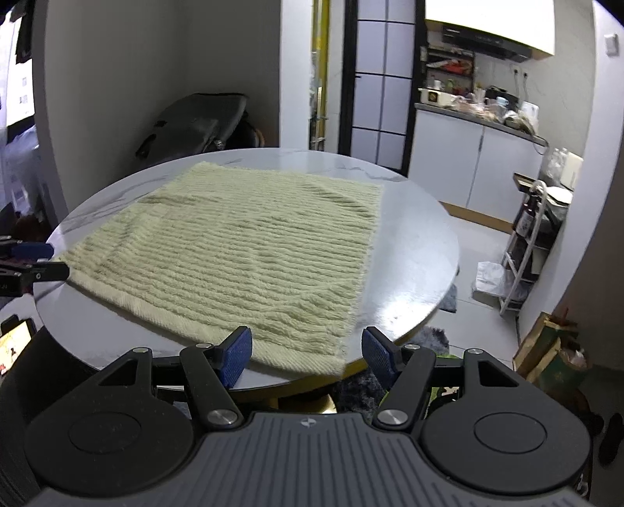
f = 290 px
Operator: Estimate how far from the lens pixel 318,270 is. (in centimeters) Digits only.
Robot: 24.0
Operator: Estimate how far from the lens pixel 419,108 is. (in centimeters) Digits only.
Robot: 168.0
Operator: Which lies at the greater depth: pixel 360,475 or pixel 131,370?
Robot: pixel 131,370
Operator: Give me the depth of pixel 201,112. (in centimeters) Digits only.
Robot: 83.8
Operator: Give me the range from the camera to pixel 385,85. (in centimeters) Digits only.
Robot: 213.3
